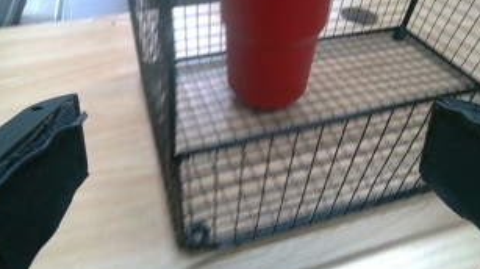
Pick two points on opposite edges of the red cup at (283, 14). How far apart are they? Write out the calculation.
True size ≈ 7.4 cm
Edge pixels: (222, 14), (327, 14)
Apparent size = 327 - 222 = 105 px
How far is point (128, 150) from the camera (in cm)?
27.4
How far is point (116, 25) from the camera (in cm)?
42.5
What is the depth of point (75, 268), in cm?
20.4
